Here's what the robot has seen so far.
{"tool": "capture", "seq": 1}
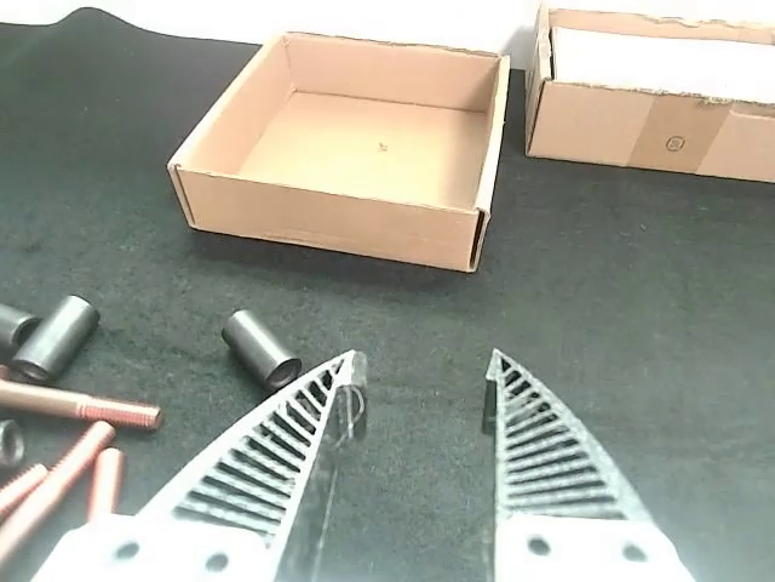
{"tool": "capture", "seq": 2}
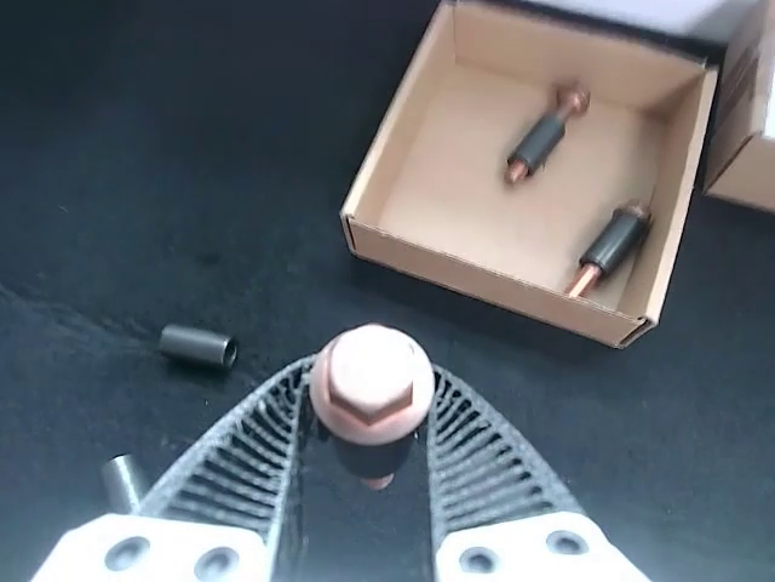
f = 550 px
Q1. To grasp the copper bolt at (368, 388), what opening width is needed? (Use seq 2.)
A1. The width of the copper bolt at (368, 388) is 2.5 centimetres.

